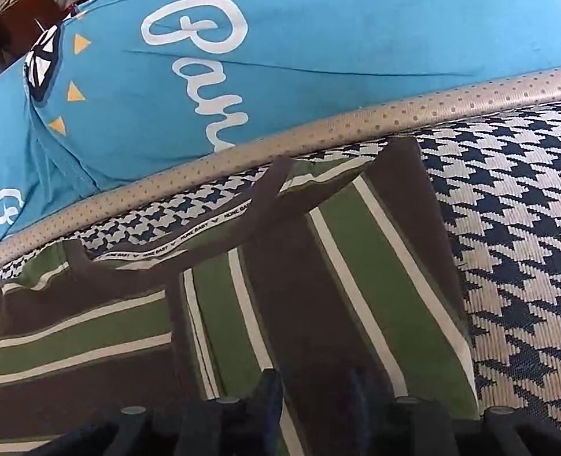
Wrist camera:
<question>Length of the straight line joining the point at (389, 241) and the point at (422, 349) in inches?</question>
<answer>2.2 inches</answer>
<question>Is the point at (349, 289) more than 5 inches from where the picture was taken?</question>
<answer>yes</answer>
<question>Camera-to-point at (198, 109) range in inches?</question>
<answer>13.3 inches</answer>
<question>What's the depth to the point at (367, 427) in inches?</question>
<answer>3.4 inches</answer>
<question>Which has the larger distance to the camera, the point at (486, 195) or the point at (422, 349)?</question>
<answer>the point at (486, 195)</answer>
